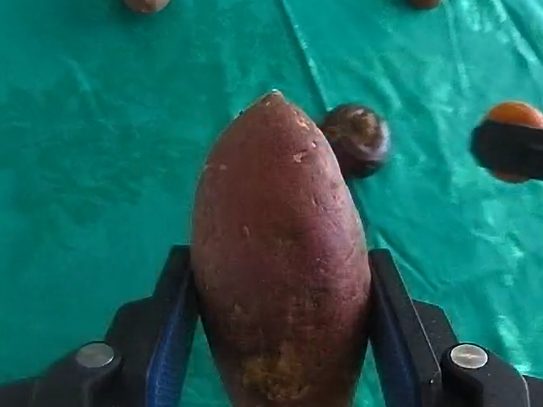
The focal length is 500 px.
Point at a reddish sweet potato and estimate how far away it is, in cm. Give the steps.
Location: (277, 238)
Edges: (200, 313), (369, 283)
Size in the image = sqrt((369 - 200)**2 + (313 - 283)**2) = 172 px
Actual size ~ 3.7 cm
Depth = focal length * actual size / size in the image = 500 * 3.7 / 172 = 10.8 cm
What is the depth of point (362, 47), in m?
0.333
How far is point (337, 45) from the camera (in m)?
0.326
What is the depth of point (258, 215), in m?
0.101
